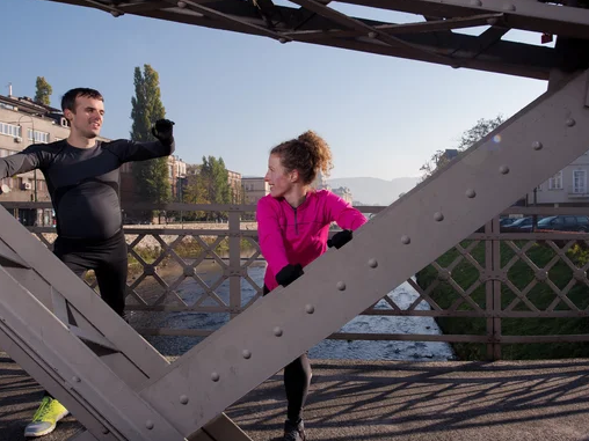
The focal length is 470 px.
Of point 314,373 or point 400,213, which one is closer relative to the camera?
point 400,213

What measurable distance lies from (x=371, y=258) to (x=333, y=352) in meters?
8.03

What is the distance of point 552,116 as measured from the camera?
4.22ft

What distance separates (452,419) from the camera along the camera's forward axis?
2978 millimetres

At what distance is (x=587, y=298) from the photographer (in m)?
10.2

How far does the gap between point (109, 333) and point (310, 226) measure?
3.45ft

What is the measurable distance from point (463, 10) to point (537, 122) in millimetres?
367

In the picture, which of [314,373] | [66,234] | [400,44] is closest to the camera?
[400,44]

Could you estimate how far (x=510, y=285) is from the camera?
14.8 feet

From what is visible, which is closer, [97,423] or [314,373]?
[97,423]

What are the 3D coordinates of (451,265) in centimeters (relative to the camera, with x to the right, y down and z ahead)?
(158, 45, 473)

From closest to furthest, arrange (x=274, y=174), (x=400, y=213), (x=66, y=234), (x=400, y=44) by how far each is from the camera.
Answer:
1. (x=400, y=213)
2. (x=400, y=44)
3. (x=274, y=174)
4. (x=66, y=234)

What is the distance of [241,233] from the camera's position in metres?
4.57

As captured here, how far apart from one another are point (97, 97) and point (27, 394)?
2.19m

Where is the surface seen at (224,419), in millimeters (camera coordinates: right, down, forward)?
(-297, 845, 2009)

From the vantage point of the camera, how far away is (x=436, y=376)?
3819 mm

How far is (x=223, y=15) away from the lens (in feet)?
5.16

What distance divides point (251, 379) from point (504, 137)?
3.36 ft

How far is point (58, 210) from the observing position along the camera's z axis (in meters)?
3.00

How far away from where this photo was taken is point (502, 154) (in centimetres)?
132

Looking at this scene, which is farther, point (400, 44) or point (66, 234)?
point (66, 234)

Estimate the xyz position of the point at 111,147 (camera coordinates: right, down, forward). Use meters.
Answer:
(-1.21, -0.48, 3.17)

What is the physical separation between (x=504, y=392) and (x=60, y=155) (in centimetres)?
347
